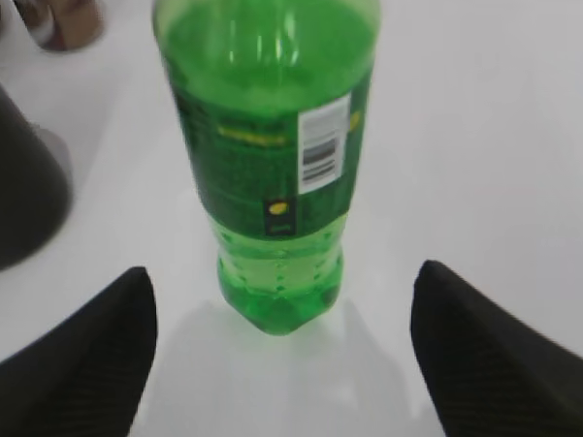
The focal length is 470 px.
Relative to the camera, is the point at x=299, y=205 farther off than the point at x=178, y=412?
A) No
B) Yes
A
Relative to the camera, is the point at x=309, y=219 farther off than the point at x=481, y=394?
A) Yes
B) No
A
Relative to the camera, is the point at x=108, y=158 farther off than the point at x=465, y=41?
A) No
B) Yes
A
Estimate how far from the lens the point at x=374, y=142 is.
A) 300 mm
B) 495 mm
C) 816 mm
A
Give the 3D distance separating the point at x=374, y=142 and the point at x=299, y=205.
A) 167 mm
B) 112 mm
A
